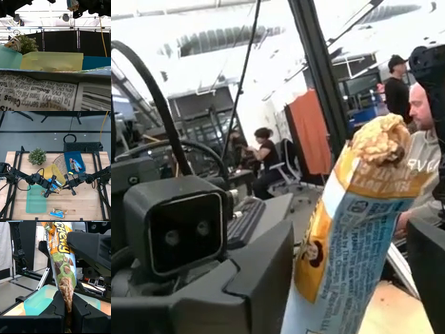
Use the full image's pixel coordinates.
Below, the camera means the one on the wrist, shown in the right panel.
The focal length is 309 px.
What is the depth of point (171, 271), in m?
0.169
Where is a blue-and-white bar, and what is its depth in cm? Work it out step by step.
Pixel: (339, 237)
Edge pixels: (311, 215), (386, 251)
Size in the image = sqrt((386 - 311)**2 + (251 - 215)**2) = 83 px
Physical size ~ 2.6 cm
Distance = focal length * physical size / size in the image = 309 * 2.6 / 83 = 9.7 cm
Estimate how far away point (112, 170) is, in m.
0.211
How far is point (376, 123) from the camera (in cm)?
8.8
